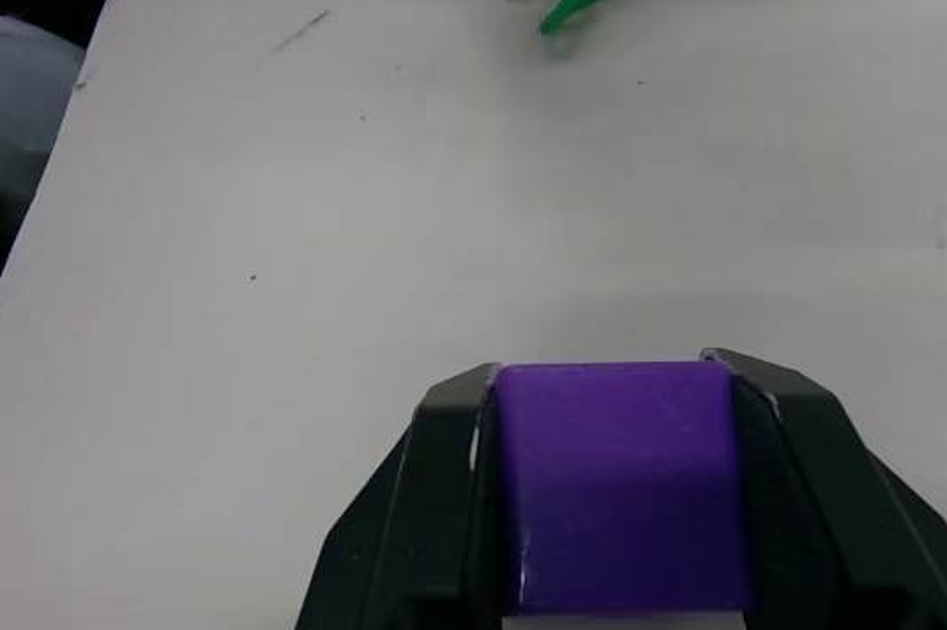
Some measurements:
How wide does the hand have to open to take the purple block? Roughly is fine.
3 centimeters
